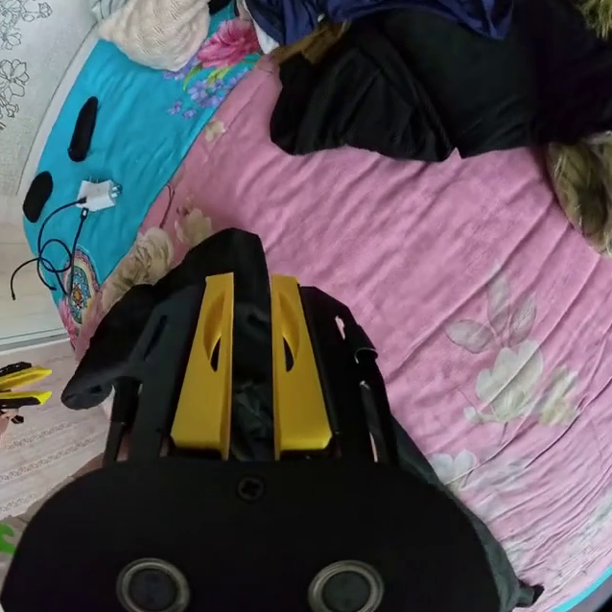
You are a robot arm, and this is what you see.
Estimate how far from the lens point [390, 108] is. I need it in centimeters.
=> 24.0 centimeters
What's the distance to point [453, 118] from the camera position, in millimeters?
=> 220 millimeters
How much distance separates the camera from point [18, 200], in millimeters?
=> 519 millimeters
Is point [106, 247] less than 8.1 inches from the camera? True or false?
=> False
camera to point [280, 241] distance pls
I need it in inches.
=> 13.8 inches
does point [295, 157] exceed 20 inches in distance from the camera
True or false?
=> False
